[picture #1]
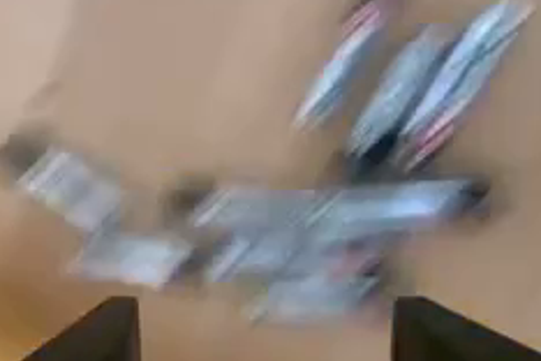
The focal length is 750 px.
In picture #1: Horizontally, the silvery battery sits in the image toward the left.
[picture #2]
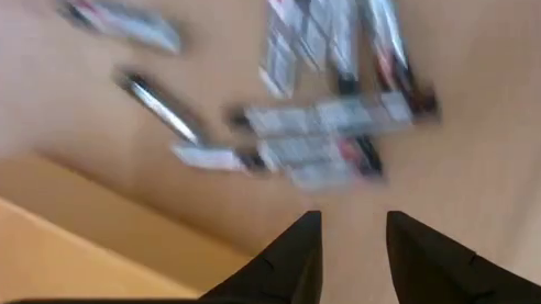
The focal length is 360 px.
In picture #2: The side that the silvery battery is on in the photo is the left.
